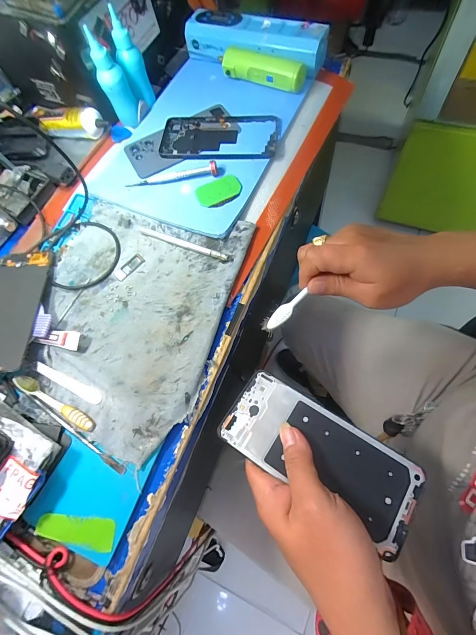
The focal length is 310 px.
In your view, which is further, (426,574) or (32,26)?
(32,26)

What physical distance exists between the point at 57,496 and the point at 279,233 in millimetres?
365

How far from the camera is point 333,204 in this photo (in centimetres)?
141.1

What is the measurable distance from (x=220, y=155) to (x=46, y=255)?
256mm

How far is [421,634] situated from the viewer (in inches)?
7.63

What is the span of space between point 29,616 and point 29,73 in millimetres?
645

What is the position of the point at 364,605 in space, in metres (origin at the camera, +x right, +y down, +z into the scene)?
(0.076, 0.174, 0.190)

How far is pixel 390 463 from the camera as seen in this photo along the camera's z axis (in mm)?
248

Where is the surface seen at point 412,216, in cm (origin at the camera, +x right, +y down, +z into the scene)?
(63.7, -37.0, 115.0)

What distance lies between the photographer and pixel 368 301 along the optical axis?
29.6 cm

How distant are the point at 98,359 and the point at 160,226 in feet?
0.577

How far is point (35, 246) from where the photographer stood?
1.330ft

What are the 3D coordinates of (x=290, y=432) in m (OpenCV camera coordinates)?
(0.043, 0.094, 0.257)

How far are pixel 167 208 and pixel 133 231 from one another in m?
0.051

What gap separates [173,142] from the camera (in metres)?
0.433

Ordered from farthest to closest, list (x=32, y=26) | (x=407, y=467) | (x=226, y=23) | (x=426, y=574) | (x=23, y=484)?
1. (x=226, y=23)
2. (x=32, y=26)
3. (x=426, y=574)
4. (x=23, y=484)
5. (x=407, y=467)

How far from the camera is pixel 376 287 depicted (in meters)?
0.281

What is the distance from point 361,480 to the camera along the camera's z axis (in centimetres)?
24.5

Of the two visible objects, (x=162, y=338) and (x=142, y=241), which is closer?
(x=162, y=338)

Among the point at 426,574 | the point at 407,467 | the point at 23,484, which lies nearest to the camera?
the point at 407,467

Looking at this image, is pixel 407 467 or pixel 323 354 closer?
pixel 407 467

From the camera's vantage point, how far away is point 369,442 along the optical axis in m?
0.257

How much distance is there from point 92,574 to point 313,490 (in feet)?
0.700
